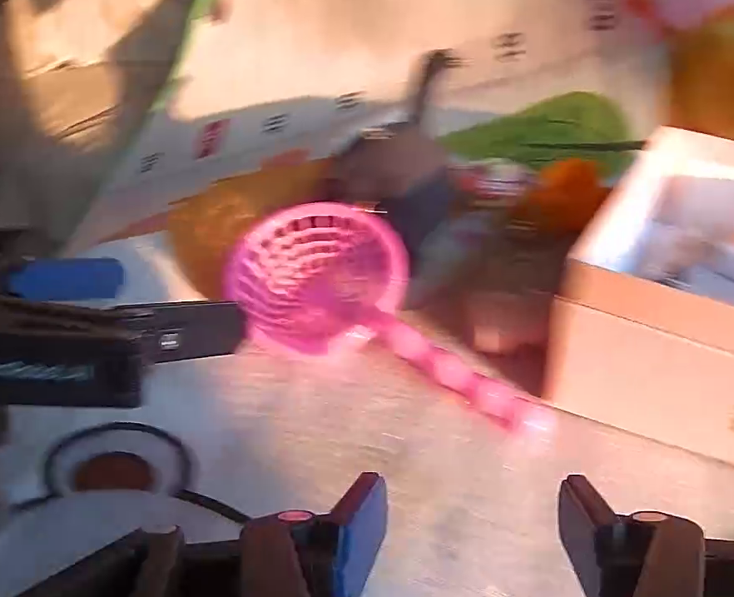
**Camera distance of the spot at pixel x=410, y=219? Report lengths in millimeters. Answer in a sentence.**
The spot at pixel x=410, y=219 lies at roughly 319 millimeters from the camera.

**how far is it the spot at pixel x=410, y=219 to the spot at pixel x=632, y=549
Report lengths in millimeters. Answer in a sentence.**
In the real scene, the spot at pixel x=410, y=219 and the spot at pixel x=632, y=549 are separated by 246 millimeters, point to point.

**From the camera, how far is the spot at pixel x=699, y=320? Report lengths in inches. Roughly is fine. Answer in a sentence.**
In this image, the depth of the spot at pixel x=699, y=320 is roughly 7 inches.

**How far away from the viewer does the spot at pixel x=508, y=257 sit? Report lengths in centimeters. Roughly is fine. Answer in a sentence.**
The spot at pixel x=508, y=257 sits 35 centimeters from the camera.

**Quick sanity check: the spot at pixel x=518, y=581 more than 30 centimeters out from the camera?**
Nope

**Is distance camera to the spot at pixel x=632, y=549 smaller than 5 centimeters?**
Nope

